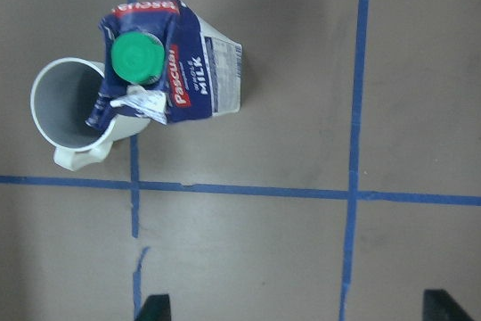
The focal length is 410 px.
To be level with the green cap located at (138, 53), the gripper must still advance 10.4 cm.
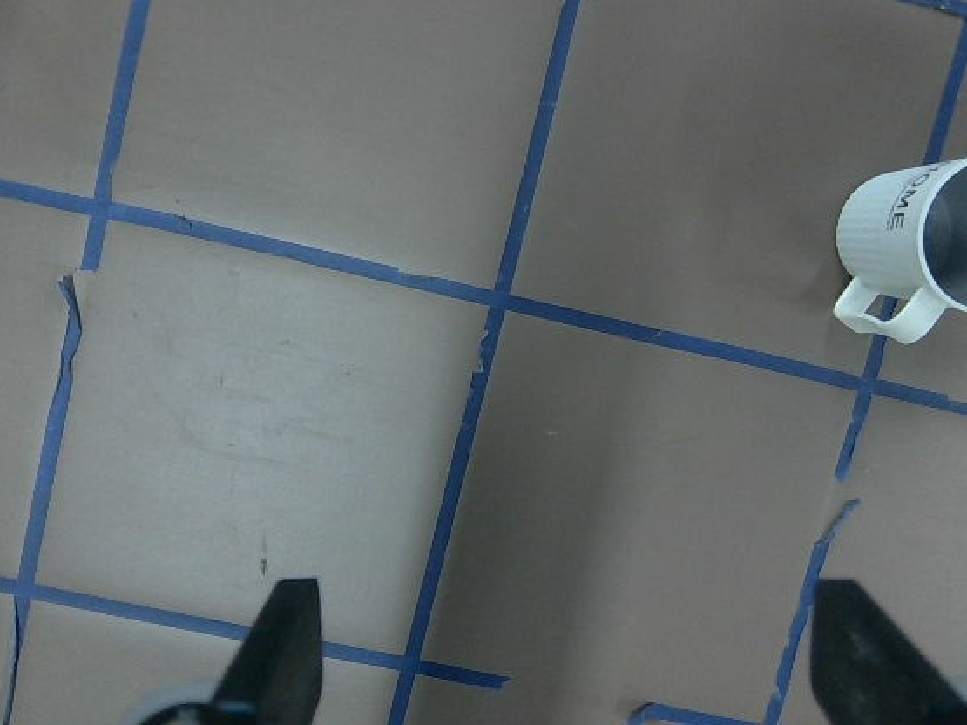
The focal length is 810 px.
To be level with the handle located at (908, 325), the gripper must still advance 26.6 cm.
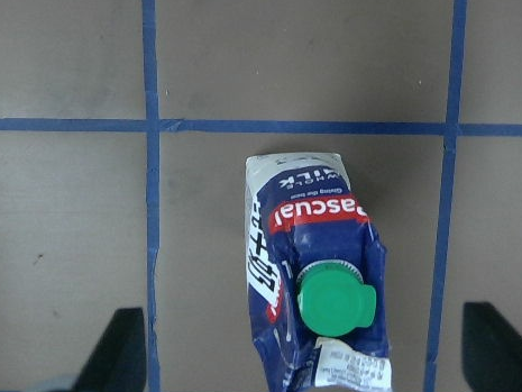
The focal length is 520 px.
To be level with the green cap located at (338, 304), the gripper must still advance 7.2 cm.
